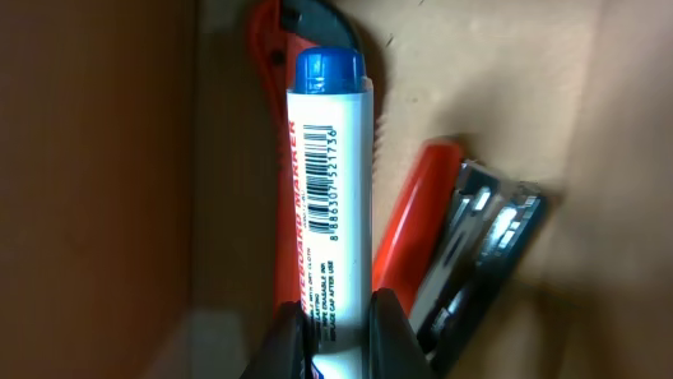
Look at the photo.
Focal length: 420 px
How much larger is the depth of pixel [528, 74] than that of pixel [28, 81]? A rough figure will do.
Approx. 5 cm.
How much larger is the depth of pixel [216, 361] than that of pixel [12, 86]? A rough figure will do.
Approx. 9 cm.
Estimate how far pixel [28, 81] lies from pixel [305, 230] in the physical scene. A rough figure will do.
Approx. 6 cm.
